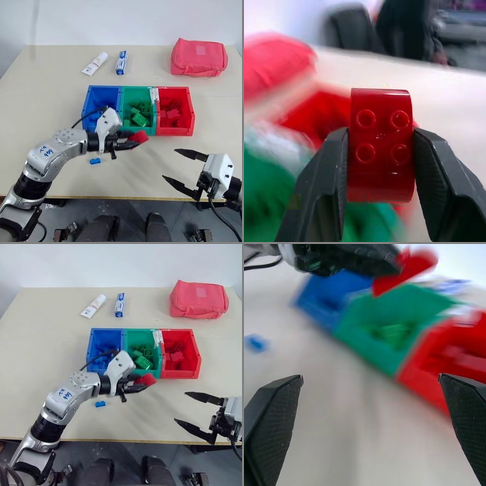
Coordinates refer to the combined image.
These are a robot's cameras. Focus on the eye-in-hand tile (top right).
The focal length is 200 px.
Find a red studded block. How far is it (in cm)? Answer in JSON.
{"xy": [381, 146], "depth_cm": 9.3}
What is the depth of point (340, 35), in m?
0.97
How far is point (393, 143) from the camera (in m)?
0.09
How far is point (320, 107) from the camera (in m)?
0.30
